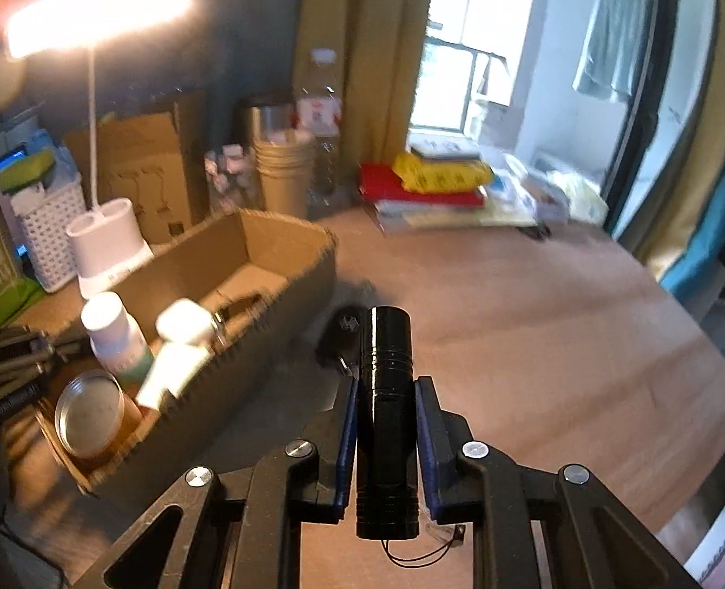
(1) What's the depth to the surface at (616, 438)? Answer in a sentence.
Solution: Seen from the camera, the surface at (616, 438) lies at a depth of 20.3 centimeters.
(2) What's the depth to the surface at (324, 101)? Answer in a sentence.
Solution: Seen from the camera, the surface at (324, 101) lies at a depth of 38.5 centimeters.
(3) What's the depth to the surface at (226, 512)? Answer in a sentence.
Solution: Seen from the camera, the surface at (226, 512) lies at a depth of 6.3 centimeters.
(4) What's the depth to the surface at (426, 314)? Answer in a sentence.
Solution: Seen from the camera, the surface at (426, 314) lies at a depth of 31.5 centimeters.
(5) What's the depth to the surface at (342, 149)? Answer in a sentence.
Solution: Seen from the camera, the surface at (342, 149) lies at a depth of 48.8 centimeters.
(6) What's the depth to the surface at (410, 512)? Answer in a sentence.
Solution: Seen from the camera, the surface at (410, 512) lies at a depth of 8.8 centimeters.
